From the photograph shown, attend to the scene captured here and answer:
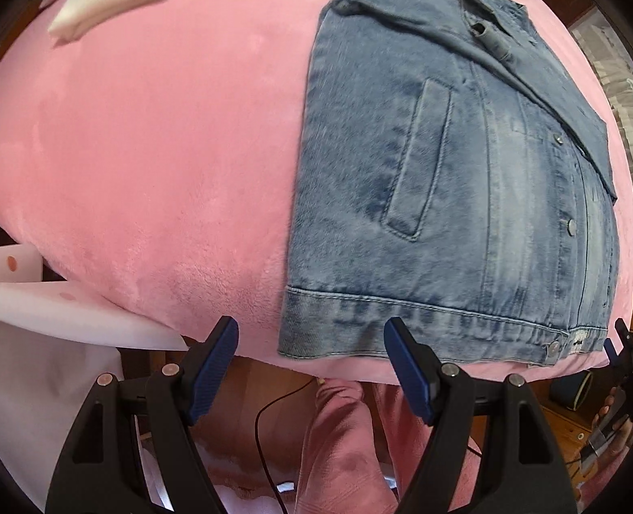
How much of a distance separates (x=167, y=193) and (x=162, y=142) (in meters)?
0.054

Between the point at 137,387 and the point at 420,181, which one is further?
the point at 420,181

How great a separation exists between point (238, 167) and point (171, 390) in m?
0.153

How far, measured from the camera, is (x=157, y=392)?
6.1cm

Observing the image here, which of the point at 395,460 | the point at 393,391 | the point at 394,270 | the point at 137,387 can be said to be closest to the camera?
the point at 137,387

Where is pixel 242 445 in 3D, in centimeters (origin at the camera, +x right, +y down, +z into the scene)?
(-27.6, 70.2, 69.6)

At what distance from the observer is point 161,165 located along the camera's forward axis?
0.546 feet

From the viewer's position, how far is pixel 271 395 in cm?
71.4

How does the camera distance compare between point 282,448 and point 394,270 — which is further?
point 282,448

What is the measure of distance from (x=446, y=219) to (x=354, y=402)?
533 mm

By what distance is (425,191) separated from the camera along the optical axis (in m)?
0.159

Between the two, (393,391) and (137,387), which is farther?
(393,391)

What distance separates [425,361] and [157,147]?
0.789 feet

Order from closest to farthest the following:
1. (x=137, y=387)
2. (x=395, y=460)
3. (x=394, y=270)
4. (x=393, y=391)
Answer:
(x=137, y=387), (x=394, y=270), (x=395, y=460), (x=393, y=391)

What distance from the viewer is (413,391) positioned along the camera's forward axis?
7.4cm

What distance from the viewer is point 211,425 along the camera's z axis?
2.274 feet

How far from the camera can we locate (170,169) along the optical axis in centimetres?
16.6

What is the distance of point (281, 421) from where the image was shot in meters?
0.710

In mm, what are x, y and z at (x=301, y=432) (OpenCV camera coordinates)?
(-55, 616, 713)

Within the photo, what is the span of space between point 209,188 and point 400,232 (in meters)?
0.138

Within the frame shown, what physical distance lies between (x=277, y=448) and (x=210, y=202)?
3.024 feet

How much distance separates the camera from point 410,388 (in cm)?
7.7

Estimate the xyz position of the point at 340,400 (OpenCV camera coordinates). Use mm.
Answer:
(60, 357, 539)
